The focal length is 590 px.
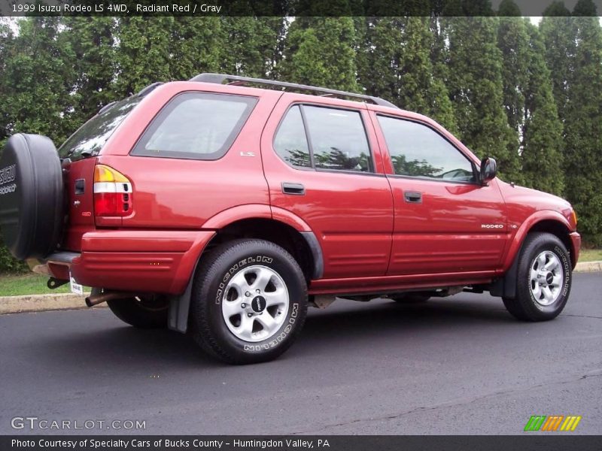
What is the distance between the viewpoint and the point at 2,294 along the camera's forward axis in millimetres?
6570

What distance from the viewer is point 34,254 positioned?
383cm

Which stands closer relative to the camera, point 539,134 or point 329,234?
point 329,234

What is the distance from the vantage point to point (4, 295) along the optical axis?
6.42m

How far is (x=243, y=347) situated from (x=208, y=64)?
284 inches

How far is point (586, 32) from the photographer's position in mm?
14953

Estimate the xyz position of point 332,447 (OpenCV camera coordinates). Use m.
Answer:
(0.14, 0.98, 2.62)

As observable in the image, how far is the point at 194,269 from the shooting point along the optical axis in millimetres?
3645

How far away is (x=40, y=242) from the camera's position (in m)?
3.73

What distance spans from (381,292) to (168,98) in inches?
85.3

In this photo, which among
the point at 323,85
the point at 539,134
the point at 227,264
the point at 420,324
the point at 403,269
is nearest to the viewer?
the point at 227,264

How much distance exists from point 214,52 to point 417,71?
186 inches

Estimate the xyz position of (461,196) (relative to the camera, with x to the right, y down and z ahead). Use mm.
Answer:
(1341, -242, 4938)

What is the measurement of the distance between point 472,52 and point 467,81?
0.67 metres

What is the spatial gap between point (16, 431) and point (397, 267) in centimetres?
283

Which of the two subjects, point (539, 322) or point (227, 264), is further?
point (539, 322)

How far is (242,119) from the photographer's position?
4031 millimetres

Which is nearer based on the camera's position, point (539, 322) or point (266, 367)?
point (266, 367)

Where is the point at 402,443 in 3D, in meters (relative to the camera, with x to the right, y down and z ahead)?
(0.46, 0.98, 2.67)

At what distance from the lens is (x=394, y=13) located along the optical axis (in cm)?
1278

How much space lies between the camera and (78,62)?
31.1ft

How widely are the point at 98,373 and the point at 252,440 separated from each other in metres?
1.52

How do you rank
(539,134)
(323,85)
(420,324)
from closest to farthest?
(420,324), (323,85), (539,134)
